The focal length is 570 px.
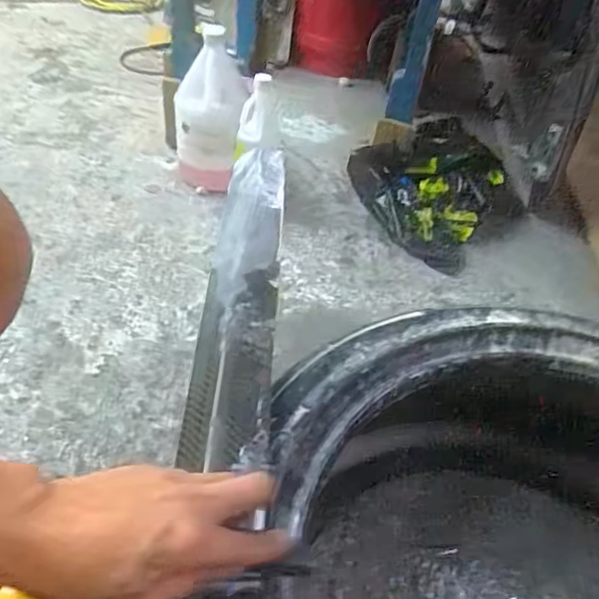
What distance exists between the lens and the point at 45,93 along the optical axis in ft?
4.84

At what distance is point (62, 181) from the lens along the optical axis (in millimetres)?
1174

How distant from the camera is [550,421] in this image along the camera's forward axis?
0.66 meters

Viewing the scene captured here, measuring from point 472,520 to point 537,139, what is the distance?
2.723 feet

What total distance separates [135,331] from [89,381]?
0.11 metres

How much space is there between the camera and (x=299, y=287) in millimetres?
1005

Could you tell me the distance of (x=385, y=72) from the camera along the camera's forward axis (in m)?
1.76

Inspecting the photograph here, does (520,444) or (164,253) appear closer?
(520,444)

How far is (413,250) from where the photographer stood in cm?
111.0

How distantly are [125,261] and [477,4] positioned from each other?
1896 mm

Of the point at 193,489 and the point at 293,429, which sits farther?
the point at 293,429

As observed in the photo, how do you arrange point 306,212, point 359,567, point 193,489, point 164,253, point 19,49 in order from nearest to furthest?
point 193,489 → point 359,567 → point 164,253 → point 306,212 → point 19,49

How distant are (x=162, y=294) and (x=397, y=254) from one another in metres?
0.45

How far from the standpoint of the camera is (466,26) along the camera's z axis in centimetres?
229.7

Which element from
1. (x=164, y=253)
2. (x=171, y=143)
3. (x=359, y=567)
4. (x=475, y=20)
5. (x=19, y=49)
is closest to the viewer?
(x=359, y=567)

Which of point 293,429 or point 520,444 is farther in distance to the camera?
point 520,444

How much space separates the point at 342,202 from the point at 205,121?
0.33m

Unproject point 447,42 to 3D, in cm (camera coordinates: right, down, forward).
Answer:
(61.7, -107.1, 237.1)

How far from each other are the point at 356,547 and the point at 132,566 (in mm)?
425

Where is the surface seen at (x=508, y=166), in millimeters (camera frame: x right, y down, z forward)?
(433, -275, 1178)

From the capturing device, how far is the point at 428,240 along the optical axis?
112.6 centimetres

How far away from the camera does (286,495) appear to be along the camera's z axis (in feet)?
1.41

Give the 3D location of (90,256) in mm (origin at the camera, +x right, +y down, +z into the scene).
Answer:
(-368, -77, 1003)
